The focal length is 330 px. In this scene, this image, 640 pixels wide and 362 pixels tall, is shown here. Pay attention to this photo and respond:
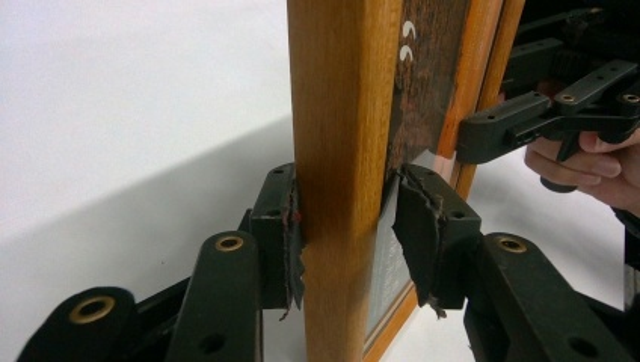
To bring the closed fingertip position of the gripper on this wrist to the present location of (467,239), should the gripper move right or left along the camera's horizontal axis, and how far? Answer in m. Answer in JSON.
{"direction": "right", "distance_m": 0.023}

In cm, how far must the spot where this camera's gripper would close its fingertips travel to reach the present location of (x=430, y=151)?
4.0

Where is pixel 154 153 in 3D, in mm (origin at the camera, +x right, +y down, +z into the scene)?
(-100, -17, 197)

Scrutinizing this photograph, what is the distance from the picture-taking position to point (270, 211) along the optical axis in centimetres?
7.7

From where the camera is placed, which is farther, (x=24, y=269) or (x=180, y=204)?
(x=180, y=204)

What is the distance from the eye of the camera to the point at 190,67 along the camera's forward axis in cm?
25.8

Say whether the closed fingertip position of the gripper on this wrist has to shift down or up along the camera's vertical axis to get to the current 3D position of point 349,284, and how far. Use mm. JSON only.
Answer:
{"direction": "down", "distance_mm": 20}

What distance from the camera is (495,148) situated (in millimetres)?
153

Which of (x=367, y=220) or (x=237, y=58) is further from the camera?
(x=237, y=58)

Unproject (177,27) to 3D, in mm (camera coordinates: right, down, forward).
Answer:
(-125, -135, 286)

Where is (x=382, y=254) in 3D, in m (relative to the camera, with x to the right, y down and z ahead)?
(0.020, 0.024, 0.106)

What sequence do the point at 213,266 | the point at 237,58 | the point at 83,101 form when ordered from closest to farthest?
the point at 213,266, the point at 83,101, the point at 237,58

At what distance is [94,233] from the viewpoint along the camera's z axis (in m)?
0.16

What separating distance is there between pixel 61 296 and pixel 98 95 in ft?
0.43

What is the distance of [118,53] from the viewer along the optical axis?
0.791 ft

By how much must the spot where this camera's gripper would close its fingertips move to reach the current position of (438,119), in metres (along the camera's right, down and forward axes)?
(0.034, -0.030, 0.008)

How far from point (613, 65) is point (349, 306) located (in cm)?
17.2

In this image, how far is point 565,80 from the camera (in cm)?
18.9

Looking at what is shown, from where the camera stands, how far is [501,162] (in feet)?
1.08

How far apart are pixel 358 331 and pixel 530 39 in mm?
196

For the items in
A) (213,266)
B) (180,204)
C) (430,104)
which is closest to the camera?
(213,266)

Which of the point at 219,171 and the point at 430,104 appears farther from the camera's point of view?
the point at 219,171

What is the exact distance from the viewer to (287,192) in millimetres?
85

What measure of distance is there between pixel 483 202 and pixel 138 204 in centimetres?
25.8

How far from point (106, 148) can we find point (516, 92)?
24.4 cm

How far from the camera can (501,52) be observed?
5.90 inches

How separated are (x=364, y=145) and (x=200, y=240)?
13.2 centimetres
